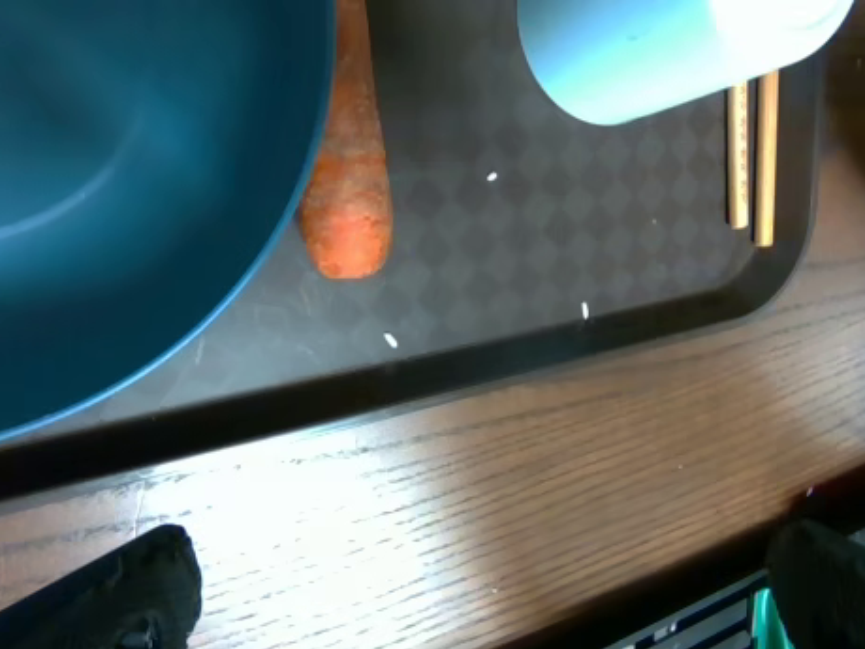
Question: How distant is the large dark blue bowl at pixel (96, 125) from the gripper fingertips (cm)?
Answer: The fingertips are 15.9cm from the large dark blue bowl at pixel (96, 125).

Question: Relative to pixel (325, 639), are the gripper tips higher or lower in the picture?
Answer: In the picture, the gripper tips appear higher than pixel (325, 639).

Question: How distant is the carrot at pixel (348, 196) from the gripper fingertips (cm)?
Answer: The fingertips are 11.6cm from the carrot at pixel (348, 196).

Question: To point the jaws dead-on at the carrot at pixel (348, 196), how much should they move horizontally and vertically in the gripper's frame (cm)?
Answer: In the tool frame, pointing the fingers straight at the carrot at pixel (348, 196) calls for a shift of 3.7cm to the left and 3.2cm up.

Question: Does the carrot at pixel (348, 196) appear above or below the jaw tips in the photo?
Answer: The carrot at pixel (348, 196) appears above the jaw tips in the photo.

